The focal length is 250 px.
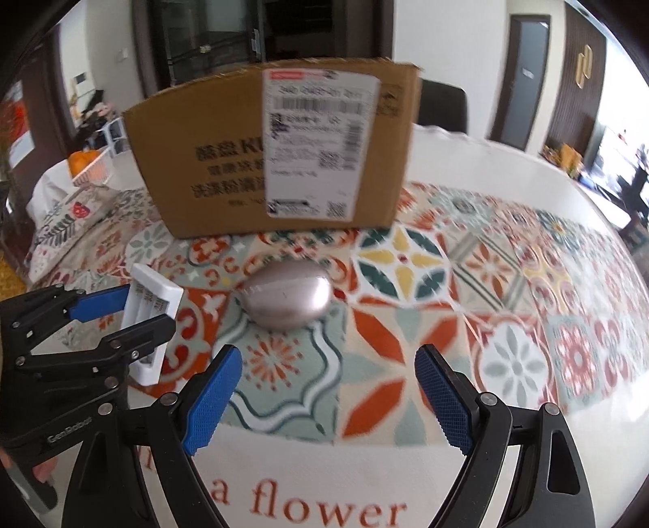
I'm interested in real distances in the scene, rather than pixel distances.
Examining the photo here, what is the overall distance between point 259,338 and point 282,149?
139mm

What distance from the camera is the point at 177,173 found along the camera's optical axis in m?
0.172

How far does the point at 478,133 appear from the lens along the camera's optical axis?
3.640 ft

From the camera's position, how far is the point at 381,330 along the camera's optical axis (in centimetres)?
17.2

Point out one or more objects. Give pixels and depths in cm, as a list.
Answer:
- cloth [406, 284]: 19.7 cm
- box [203, 163]: 16.8 cm
- charger [161, 296]: 13.1 cm
- egg [286, 297]: 15.8 cm

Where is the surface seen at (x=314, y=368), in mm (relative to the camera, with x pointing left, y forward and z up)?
(9, 156, -58)

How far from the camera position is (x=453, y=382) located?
0.080m

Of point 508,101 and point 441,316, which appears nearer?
point 441,316

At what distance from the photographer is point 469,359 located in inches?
6.07

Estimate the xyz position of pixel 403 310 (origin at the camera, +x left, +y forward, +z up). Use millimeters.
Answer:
(-57, 181, -23)

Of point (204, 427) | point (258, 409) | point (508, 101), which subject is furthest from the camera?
point (508, 101)

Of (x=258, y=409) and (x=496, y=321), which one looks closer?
(x=258, y=409)

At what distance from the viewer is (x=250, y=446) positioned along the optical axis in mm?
123

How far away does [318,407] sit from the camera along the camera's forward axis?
140mm

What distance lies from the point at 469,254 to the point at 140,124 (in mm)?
320

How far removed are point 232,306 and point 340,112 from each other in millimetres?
164

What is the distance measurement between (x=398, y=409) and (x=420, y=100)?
769 mm

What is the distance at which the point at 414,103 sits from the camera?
0.137 meters
